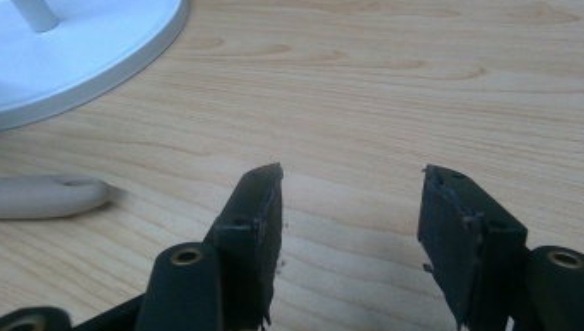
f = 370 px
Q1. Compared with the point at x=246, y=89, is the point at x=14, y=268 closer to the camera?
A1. yes

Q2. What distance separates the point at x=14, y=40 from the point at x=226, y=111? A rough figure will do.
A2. 196 mm

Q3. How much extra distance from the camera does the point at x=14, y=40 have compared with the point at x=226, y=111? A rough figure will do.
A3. 81 mm

